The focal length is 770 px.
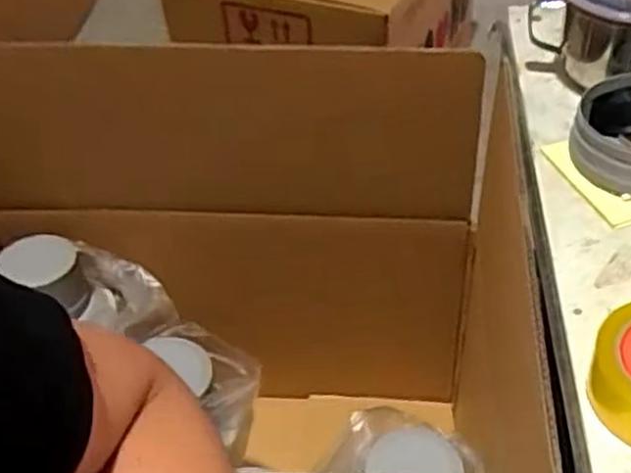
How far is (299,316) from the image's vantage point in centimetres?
116.4

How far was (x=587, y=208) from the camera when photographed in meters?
0.715

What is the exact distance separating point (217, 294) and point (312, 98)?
15.98 inches

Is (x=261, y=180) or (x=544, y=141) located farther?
(x=261, y=180)

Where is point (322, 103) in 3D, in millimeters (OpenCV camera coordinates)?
(9, -148, 855)

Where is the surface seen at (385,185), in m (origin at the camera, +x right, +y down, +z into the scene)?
(0.086, -0.062, 0.930)

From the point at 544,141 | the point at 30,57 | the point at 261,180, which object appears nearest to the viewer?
the point at 544,141

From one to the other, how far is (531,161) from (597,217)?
89 mm

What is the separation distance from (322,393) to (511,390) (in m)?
0.313

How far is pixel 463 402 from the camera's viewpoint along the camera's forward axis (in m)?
1.147

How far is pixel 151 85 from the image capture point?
883mm

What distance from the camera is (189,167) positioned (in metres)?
0.962

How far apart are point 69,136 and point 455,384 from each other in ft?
2.104

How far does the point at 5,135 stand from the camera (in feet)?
3.166

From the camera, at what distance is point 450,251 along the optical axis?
0.991 meters

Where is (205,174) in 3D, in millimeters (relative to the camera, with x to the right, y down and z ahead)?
(-136, -77, 966)

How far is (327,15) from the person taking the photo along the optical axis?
1366 millimetres

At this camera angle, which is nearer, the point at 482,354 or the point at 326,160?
the point at 326,160

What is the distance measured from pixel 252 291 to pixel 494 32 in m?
0.495

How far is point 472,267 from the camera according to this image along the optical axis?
99.9 centimetres

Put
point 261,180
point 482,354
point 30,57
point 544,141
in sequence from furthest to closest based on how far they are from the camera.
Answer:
point 482,354 > point 261,180 > point 30,57 > point 544,141

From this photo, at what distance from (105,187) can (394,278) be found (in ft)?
1.308
